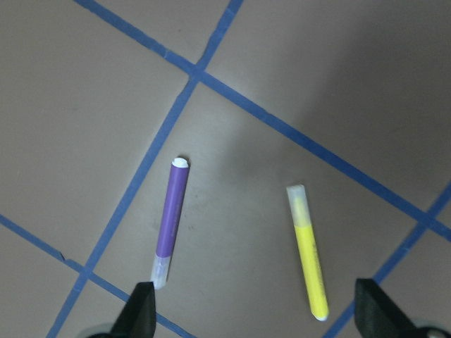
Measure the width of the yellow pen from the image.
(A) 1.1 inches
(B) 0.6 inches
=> B
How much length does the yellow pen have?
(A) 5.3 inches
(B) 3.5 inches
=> A
